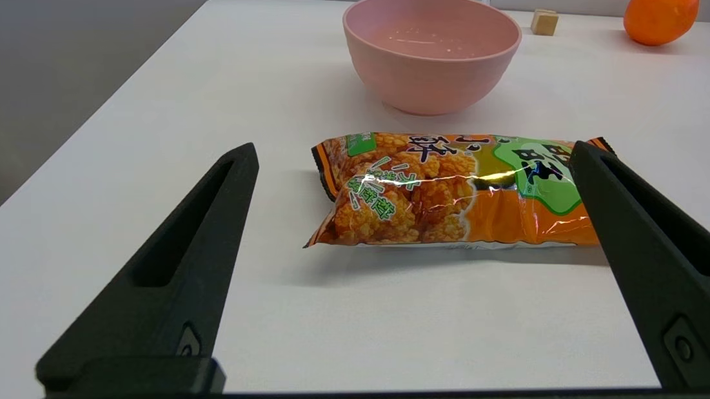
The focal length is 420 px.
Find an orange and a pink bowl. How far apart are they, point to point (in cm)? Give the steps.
Orange: pixel (663, 4), depth ≈ 47.9 cm
Pink bowl: pixel (431, 42), depth ≈ 41.8 cm
Gap across the image ≈ 28.4 cm
Depth gap = 47.9 - 41.8 = 6.1 cm
Total distance = √(gap across the image² + depth gap²) = √(28.4² + 6.1²) = 29.0 cm
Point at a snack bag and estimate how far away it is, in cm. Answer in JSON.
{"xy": [425, 190], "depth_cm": 23.3}
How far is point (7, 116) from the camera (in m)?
0.752
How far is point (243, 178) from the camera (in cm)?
10.9
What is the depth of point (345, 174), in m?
0.244
